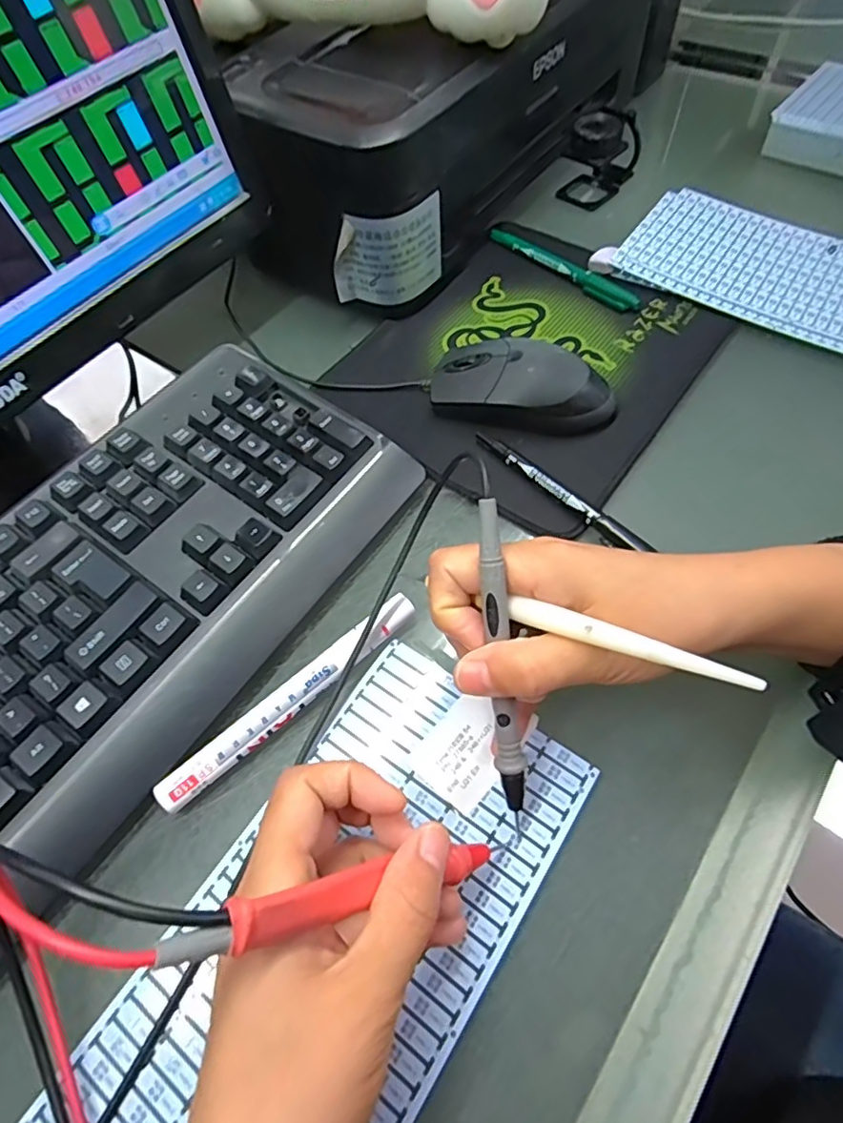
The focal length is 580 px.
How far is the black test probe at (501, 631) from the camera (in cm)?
23.3
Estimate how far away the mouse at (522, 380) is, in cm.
36.1
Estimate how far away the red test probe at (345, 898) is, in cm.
19.4
